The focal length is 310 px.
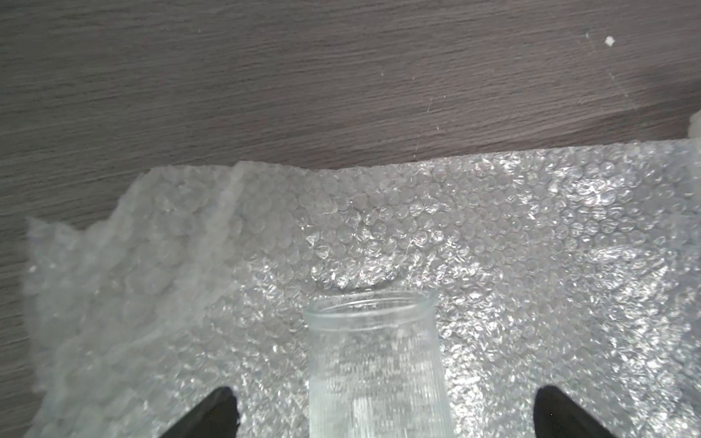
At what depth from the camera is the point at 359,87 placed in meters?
0.20

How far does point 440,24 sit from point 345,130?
95mm

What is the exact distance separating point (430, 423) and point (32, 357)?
0.22 meters

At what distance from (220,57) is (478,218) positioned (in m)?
0.18

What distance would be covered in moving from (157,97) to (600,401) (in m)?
0.34

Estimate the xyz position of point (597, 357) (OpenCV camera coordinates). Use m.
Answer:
(0.173, 0.091, 0.196)

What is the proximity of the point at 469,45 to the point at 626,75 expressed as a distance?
0.13 m

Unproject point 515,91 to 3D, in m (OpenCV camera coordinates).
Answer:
(0.115, -0.083, 0.207)

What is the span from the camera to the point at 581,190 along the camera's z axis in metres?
0.20

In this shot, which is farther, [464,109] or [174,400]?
[464,109]

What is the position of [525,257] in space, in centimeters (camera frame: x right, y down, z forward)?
(11.7, 2.4, 19.5)

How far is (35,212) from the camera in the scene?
7.05 inches

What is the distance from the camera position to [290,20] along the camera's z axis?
200 mm

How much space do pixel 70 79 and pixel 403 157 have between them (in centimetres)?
18.8

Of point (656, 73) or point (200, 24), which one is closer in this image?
point (200, 24)

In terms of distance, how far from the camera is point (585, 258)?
198 mm

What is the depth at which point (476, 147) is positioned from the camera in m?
0.20

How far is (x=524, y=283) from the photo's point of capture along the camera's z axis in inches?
7.63

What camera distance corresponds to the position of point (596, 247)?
19.8cm

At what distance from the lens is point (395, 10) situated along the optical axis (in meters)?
0.21
